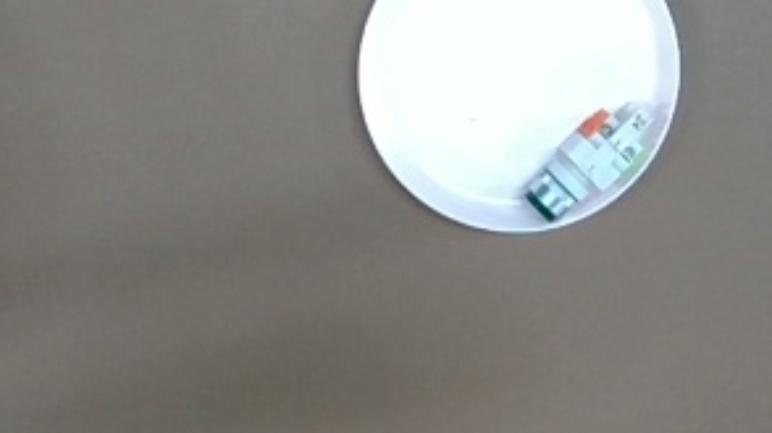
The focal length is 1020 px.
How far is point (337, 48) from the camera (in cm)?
60.2
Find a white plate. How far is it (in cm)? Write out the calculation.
Position in the image: (521, 22)
Endpoints: (361, 72), (678, 72)
Span in the image = 678 − 361 = 317 px
True span ≈ 18.4 cm
Distance = focal length × true span ÷ span in the image = 1020 × 18.4 ÷ 317 = 59.2 cm
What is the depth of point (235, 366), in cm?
63.6
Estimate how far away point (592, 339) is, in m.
0.628
